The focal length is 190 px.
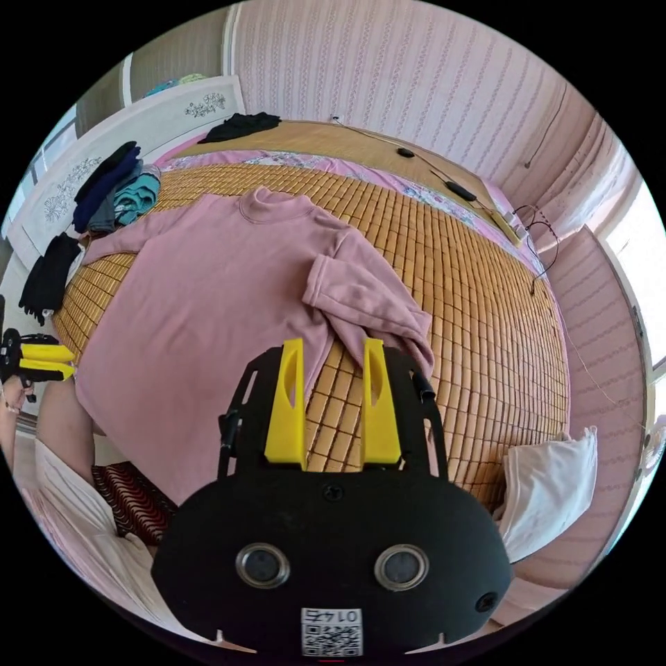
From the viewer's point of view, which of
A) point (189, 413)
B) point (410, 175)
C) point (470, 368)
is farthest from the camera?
point (410, 175)

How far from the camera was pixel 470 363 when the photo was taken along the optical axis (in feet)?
1.210

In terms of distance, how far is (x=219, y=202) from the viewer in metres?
0.475

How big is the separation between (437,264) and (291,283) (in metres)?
0.389

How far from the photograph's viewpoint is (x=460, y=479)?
10.94 inches

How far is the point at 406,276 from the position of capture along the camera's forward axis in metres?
0.428

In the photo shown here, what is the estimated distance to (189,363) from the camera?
294 mm

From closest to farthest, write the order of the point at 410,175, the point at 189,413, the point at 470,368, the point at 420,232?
the point at 189,413
the point at 470,368
the point at 420,232
the point at 410,175

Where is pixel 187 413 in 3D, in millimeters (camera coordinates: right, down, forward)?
(-249, 124, 264)

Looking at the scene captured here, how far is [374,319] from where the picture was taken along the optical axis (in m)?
0.330

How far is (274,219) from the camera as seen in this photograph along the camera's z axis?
0.440 m

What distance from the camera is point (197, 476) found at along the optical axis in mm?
228

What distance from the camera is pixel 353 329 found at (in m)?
0.327

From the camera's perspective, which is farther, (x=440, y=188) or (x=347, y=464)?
(x=440, y=188)

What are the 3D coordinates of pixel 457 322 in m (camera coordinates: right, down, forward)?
(0.292, -0.042, 0.403)

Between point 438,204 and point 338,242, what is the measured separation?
22.89 inches

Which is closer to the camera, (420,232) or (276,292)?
(276,292)

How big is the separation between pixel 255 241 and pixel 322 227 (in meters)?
0.169

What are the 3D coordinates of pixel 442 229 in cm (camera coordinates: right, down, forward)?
(37.1, -37.3, 53.8)

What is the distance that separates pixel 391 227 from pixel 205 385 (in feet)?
1.960

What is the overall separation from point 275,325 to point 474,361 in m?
0.434

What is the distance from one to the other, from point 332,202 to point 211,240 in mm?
365

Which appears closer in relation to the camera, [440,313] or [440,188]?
[440,313]
